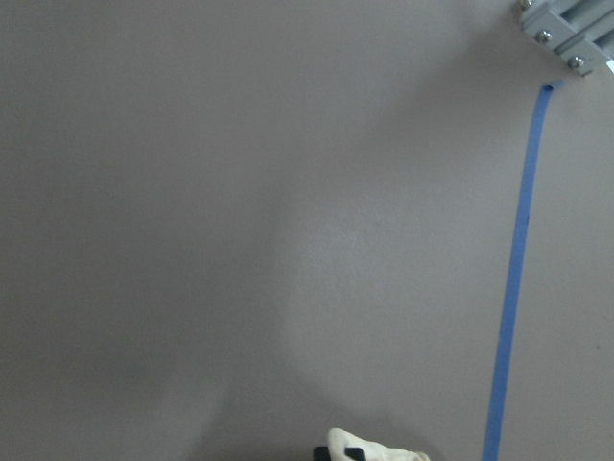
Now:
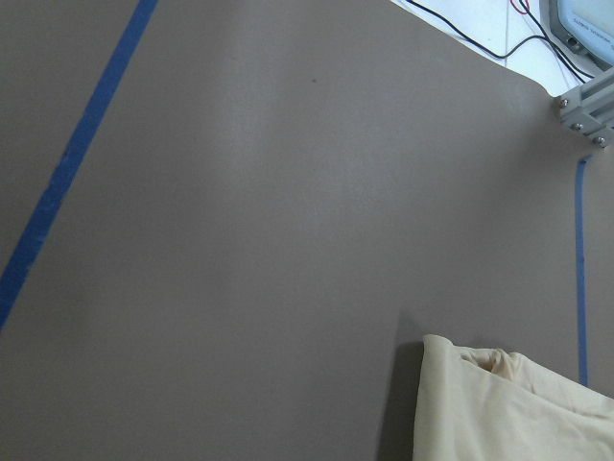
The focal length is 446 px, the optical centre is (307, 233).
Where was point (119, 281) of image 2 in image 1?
out of view
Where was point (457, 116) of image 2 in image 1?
out of view
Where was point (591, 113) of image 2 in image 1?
[563, 15]
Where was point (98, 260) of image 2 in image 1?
out of view
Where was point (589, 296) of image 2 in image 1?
[528, 271]
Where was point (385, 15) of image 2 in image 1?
out of view
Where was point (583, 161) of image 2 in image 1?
[549, 87]
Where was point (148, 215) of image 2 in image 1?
out of view
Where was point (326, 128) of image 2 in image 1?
out of view
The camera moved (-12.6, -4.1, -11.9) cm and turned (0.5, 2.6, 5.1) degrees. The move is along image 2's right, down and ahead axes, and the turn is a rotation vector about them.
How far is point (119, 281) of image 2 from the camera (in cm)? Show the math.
Match in image 1: out of view, so can't triangulate
Estimated depth ≈ 23.1 cm
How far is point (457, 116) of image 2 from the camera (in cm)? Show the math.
Match in image 1: out of view, so can't triangulate
Estimated depth ≈ 37.6 cm
